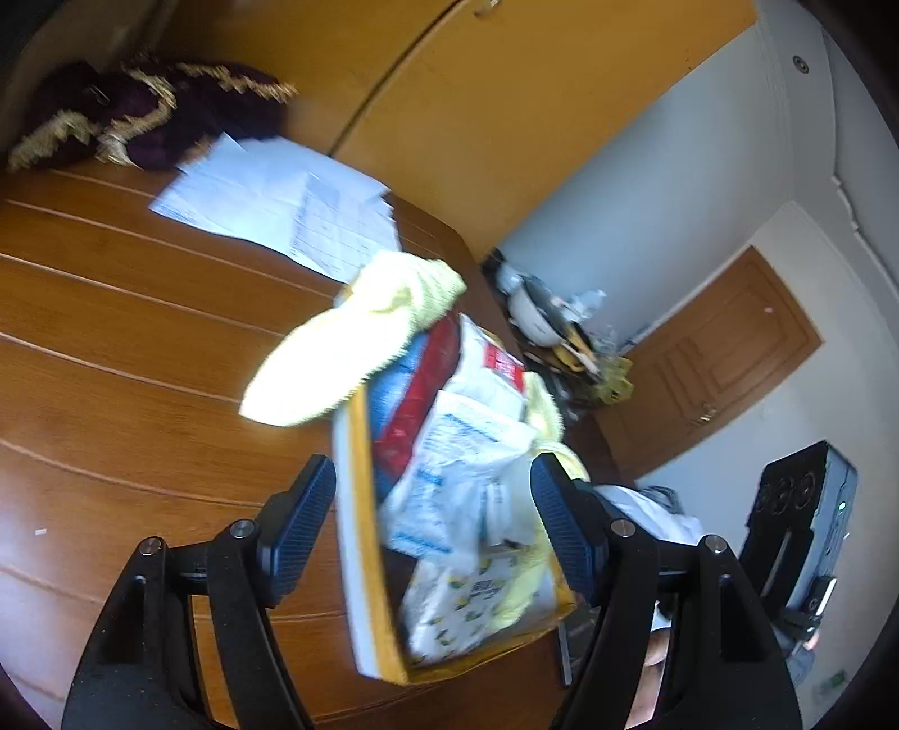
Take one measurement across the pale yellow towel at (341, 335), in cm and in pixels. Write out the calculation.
Real size ≈ 4.8 cm
Opposite edges: (321, 313), (376, 374)
Size in pixels = √((376 − 321)² + (374 − 313)²) = 82 px
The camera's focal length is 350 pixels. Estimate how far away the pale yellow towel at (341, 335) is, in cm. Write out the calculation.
Distance from the camera = focal length × real size ÷ size in pixels = 350 × 4.8 ÷ 82 = 20.5 cm
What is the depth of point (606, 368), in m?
1.618
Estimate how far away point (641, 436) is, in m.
2.351
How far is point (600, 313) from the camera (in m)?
2.053
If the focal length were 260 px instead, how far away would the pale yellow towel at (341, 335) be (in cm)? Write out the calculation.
Distance from the camera = focal length × real size ÷ size in pixels = 260 × 4.8 ÷ 82 = 15.2 cm
